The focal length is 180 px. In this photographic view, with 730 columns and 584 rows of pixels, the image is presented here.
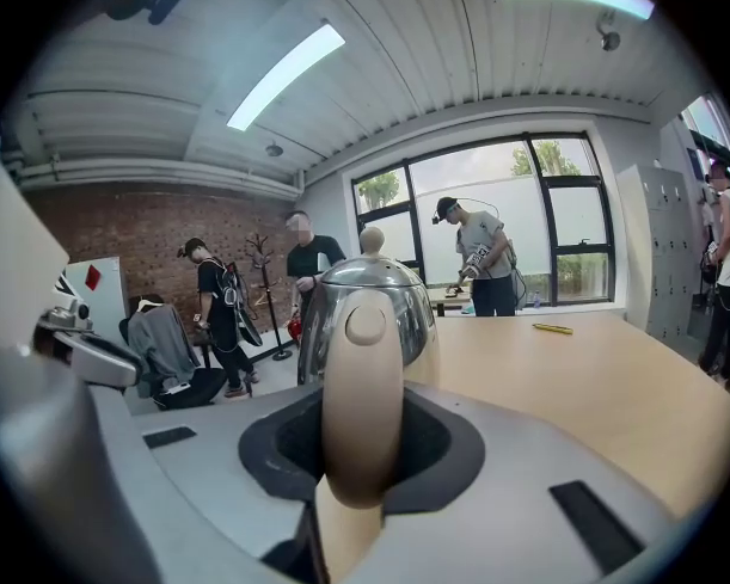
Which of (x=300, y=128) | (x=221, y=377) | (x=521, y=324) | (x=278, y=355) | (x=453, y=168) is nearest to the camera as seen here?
(x=521, y=324)

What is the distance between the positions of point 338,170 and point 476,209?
6.567ft

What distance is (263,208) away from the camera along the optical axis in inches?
95.00

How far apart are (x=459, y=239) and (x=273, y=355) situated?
2.835 metres

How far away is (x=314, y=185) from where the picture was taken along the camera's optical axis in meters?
2.672

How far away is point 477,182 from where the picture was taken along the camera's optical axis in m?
1.828

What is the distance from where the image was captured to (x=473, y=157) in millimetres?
1764

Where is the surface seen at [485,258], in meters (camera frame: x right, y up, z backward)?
(0.894, 0.248, -1.184)

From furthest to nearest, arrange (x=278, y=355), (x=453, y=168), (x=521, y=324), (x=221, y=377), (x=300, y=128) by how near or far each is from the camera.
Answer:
(x=278, y=355), (x=453, y=168), (x=300, y=128), (x=221, y=377), (x=521, y=324)

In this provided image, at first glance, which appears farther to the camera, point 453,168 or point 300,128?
point 453,168

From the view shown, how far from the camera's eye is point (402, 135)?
175.9cm

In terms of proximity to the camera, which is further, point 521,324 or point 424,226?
point 424,226

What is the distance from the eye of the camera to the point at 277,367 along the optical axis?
2.142m

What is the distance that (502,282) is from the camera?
47.34 inches

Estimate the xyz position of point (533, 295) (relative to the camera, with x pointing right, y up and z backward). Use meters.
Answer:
(2.034, -0.046, -1.715)

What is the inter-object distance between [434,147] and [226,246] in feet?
9.818

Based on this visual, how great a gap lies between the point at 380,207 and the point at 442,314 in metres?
1.758

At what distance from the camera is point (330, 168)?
233.8 centimetres

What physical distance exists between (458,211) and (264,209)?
2631 mm

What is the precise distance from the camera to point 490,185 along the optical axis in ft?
5.767

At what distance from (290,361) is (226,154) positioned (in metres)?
2.903

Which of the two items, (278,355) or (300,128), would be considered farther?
(278,355)

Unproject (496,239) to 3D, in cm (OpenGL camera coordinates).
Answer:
(97.0, 38.8, -113.5)
